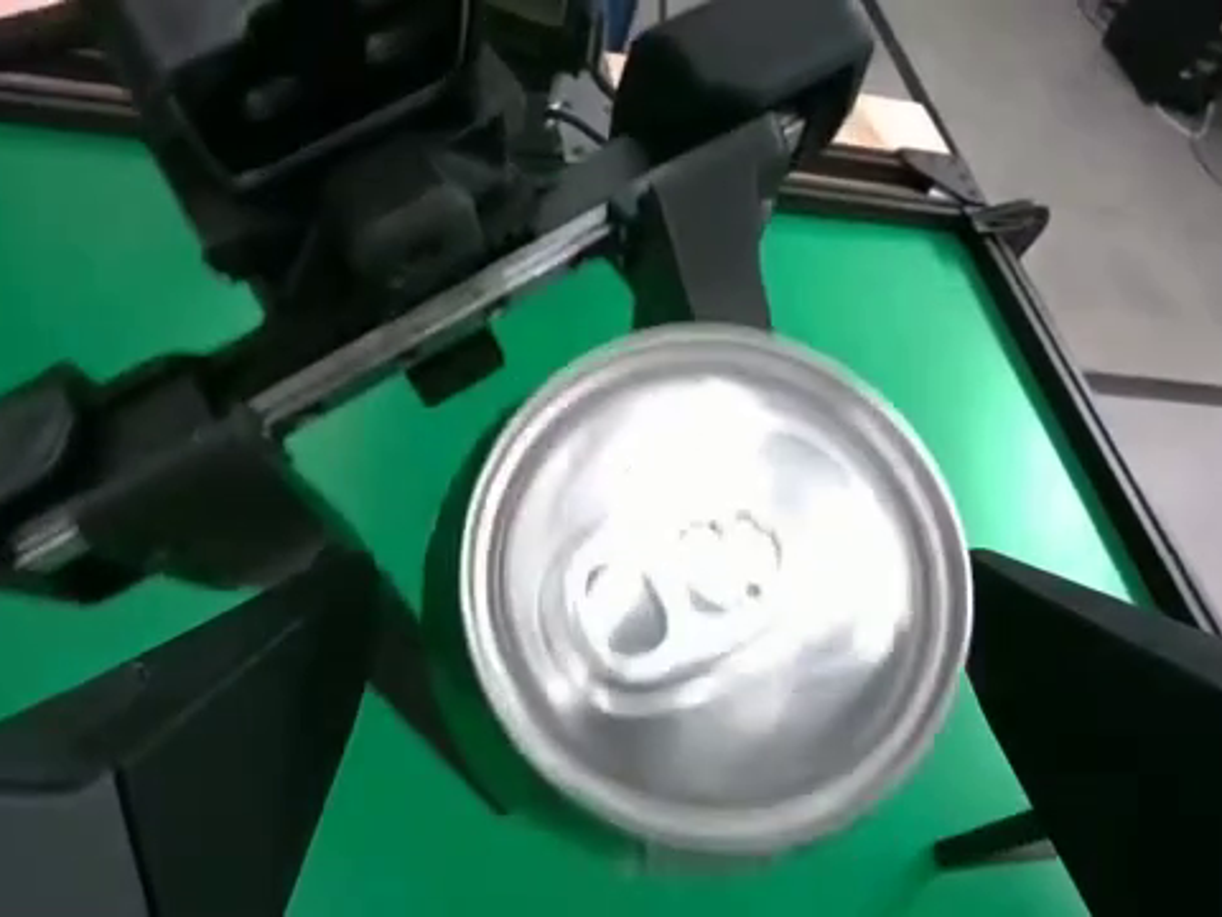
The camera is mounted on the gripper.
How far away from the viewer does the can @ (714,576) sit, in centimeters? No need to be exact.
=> 9 centimeters.
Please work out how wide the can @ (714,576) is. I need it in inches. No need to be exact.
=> 2 inches.
